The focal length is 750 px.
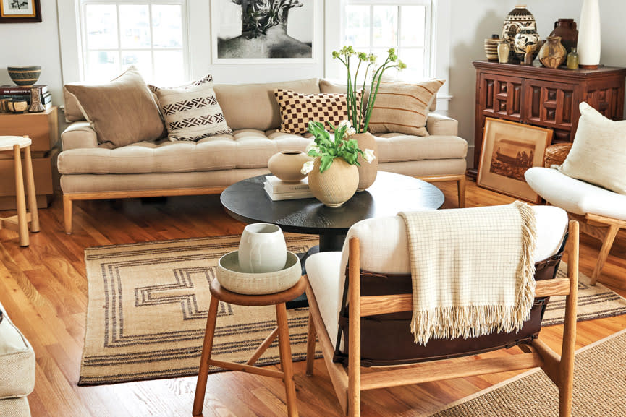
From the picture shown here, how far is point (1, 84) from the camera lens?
5.46 meters

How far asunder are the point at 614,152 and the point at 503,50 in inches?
77.6

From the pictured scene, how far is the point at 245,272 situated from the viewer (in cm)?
243

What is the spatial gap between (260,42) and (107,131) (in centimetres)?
150

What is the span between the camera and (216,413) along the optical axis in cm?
271

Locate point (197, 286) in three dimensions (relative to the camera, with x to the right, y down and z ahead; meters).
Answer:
(-0.57, 0.39, 3.83)

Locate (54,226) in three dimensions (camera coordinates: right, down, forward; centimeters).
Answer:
(-162, 11, 489)

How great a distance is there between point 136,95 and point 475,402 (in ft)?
10.7

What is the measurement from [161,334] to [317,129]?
3.64 ft

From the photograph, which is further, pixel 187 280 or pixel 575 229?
pixel 187 280

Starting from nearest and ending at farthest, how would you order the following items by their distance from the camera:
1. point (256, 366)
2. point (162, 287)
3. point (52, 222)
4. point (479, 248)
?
point (479, 248) < point (256, 366) < point (162, 287) < point (52, 222)

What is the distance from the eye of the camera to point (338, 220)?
3157 mm

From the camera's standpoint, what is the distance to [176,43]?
5737 millimetres

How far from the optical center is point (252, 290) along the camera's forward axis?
2.37 m

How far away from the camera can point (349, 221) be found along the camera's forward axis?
3.12 metres

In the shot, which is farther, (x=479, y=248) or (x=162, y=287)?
(x=162, y=287)

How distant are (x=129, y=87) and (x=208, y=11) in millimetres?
965

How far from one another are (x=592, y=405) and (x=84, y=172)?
3295 mm

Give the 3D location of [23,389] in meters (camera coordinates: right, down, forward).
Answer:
(-0.80, 0.50, 2.18)

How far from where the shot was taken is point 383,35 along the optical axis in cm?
608

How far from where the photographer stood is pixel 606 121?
403 cm

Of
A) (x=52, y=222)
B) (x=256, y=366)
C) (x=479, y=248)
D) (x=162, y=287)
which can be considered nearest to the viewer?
(x=479, y=248)

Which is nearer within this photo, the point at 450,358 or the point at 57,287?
the point at 450,358
